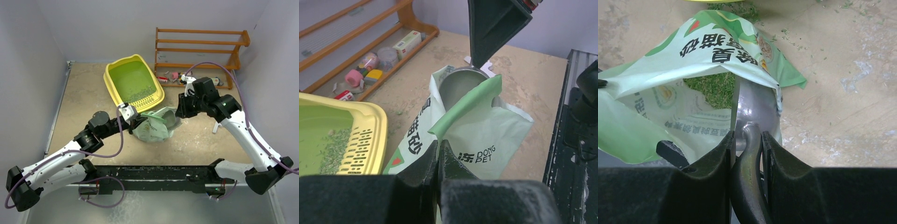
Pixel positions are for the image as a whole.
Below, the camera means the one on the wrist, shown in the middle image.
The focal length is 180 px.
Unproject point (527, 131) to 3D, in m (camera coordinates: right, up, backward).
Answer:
(0.091, -0.021, -0.215)

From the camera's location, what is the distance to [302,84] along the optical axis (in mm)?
537

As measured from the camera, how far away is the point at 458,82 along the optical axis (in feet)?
0.800

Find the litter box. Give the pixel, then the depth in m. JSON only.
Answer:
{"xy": [376, 121], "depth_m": 0.362}

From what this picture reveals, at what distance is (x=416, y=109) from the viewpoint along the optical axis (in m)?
0.498

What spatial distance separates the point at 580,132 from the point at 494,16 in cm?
37.9

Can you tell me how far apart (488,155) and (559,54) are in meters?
0.635

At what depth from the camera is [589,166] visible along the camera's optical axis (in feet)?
1.234

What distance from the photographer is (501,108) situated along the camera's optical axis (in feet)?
0.652

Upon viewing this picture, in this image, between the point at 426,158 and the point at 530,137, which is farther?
the point at 530,137

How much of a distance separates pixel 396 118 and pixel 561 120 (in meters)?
0.424

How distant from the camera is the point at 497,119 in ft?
0.641

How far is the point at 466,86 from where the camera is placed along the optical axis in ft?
0.815

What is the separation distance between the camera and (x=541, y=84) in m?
0.540

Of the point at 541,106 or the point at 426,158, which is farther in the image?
the point at 541,106

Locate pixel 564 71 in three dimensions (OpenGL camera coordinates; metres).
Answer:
(0.360, 0.133, -0.571)

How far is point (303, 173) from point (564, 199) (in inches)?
21.41

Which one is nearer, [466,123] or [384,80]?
[466,123]

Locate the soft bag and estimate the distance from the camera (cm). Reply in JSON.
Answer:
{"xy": [486, 135], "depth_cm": 18.7}
